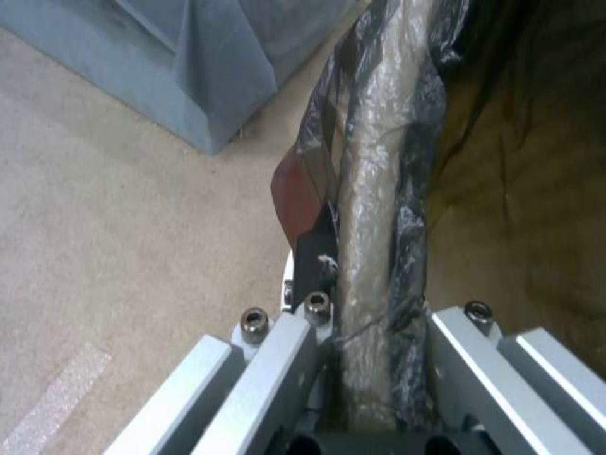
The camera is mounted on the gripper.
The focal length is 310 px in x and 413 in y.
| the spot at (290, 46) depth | 62.8 cm |
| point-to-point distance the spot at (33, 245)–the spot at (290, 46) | 52.8 cm |
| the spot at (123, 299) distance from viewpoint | 47.1 cm |
